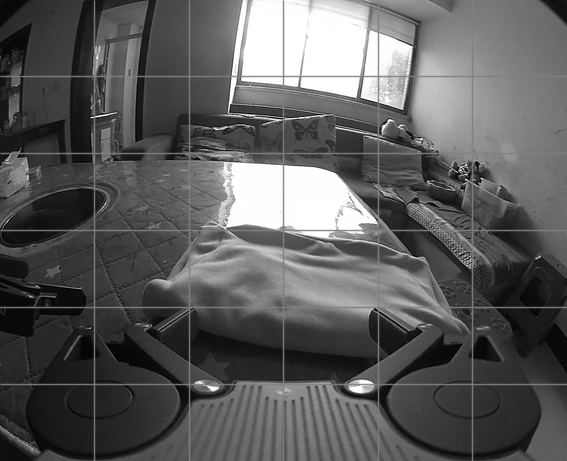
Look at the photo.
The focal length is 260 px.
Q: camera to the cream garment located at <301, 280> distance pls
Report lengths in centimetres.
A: It's 23 cm away.
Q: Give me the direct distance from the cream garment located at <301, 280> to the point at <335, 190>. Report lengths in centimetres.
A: Estimated: 35 cm.
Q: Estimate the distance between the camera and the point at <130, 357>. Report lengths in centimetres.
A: Around 7 cm.
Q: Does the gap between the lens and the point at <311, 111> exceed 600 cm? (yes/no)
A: No
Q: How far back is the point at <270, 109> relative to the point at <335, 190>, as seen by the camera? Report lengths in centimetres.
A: Roughly 171 cm farther from the camera.
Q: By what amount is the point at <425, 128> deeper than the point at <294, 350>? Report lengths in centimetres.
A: That's about 219 cm.
